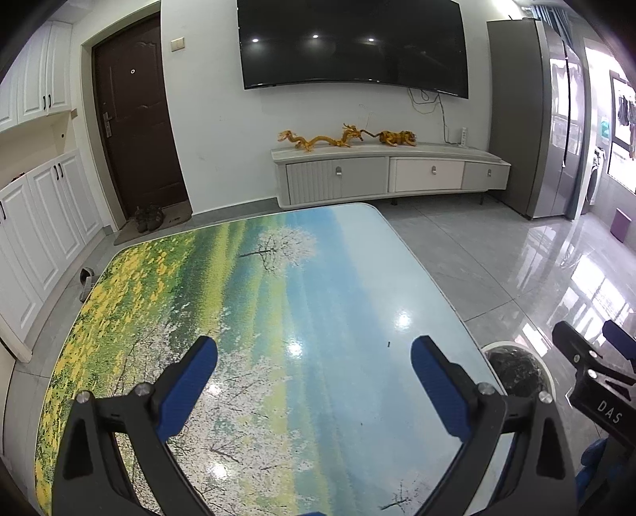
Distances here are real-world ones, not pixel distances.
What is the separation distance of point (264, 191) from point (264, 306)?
1372 mm

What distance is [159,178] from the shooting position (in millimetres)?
1781

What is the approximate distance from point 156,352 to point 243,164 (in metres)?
1.388

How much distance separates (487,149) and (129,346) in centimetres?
251.4

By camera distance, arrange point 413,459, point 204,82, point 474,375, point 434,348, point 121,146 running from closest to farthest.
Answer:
point 434,348, point 413,459, point 474,375, point 204,82, point 121,146

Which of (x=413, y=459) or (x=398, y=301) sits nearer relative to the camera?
(x=413, y=459)

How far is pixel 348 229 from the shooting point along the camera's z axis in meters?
0.408

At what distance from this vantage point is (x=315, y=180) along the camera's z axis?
1.238m

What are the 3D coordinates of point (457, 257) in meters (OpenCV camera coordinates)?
(0.711, -0.053, 1.069)

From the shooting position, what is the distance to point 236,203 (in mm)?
1530

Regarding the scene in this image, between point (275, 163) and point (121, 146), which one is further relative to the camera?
point (121, 146)

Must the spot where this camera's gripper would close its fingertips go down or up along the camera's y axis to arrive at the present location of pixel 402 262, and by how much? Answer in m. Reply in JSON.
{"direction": "up", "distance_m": 0.043}

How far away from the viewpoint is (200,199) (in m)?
1.464

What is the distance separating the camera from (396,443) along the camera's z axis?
150 millimetres

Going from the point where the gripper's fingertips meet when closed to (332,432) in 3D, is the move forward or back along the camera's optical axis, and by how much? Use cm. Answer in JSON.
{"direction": "forward", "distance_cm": 3.5}

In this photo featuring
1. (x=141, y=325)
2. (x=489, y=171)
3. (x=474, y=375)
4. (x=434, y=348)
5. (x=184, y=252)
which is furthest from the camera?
(x=489, y=171)

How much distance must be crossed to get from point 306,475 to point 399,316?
188 millimetres

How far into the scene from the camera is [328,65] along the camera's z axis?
40.82 inches

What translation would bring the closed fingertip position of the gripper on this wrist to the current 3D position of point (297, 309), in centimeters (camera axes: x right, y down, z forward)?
(-2.0, 1.4, 14.6)

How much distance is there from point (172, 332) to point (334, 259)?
0.240 m

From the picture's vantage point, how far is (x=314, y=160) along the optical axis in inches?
45.89

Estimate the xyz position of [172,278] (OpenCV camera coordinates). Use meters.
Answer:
(-0.226, 0.017, 0.341)

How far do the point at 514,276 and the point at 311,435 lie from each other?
1264 mm

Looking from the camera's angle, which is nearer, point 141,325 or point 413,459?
point 413,459

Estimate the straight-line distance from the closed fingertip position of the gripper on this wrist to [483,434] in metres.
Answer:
0.100

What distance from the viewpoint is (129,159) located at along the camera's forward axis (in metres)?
1.592

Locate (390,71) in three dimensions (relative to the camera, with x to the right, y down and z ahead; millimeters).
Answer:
(468, -1219, 1097)
